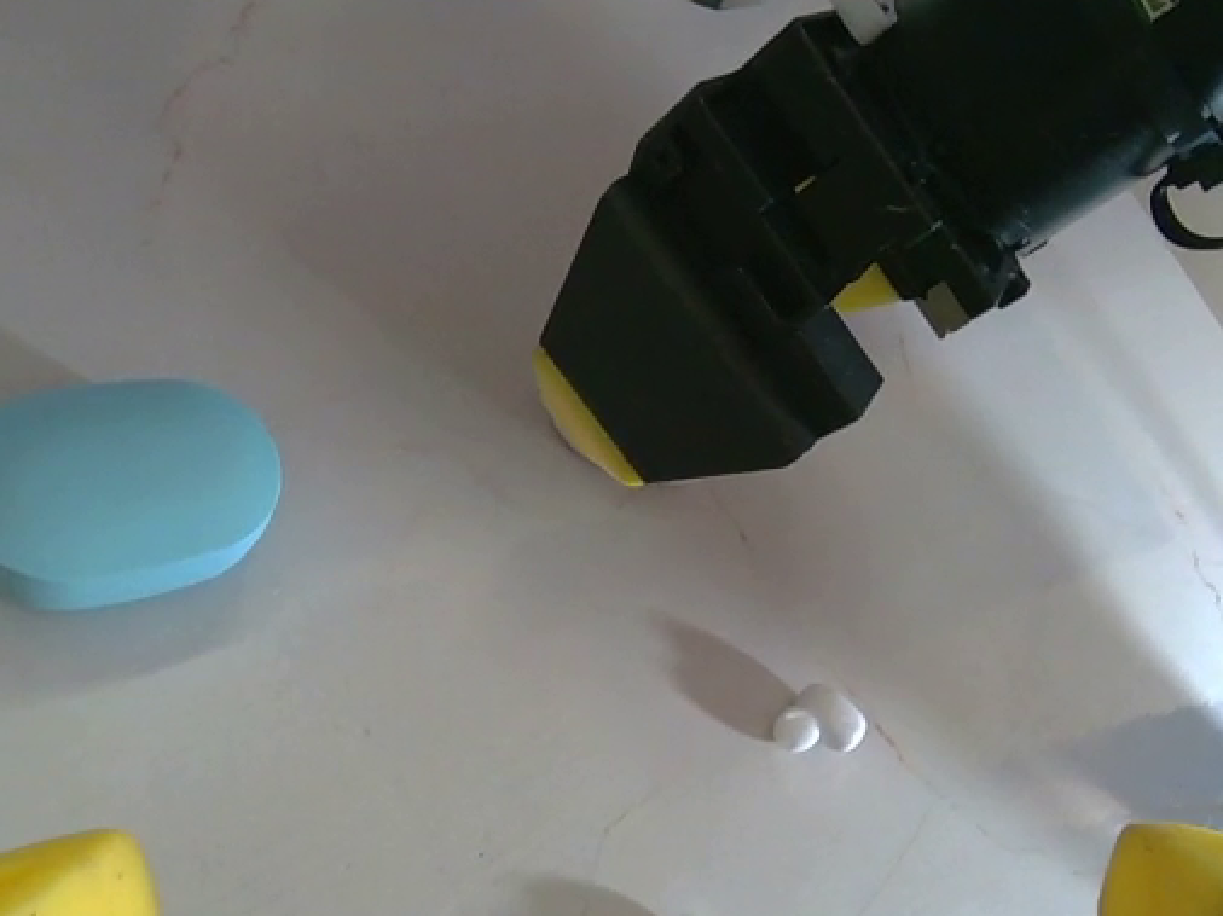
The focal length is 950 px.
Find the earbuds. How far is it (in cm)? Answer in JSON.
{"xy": [818, 721], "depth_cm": 26.5}
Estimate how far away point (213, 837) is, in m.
0.186
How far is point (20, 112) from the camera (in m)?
0.227
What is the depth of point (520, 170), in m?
0.308
